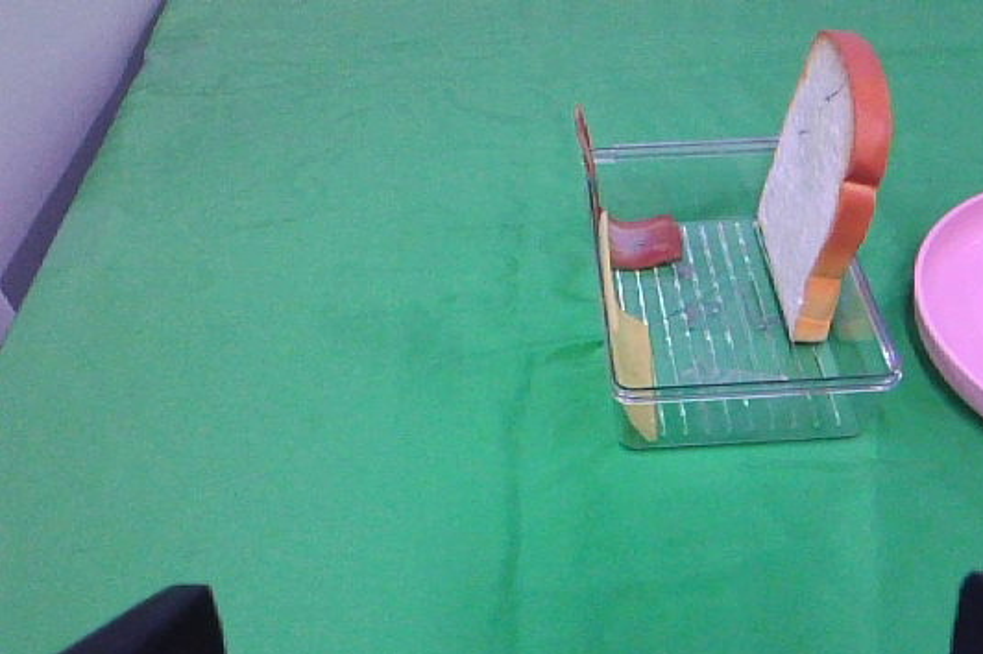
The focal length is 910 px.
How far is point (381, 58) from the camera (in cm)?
67.9
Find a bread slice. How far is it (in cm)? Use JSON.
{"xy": [817, 204], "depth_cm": 44.4}
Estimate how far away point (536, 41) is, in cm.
69.6
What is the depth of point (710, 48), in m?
0.689
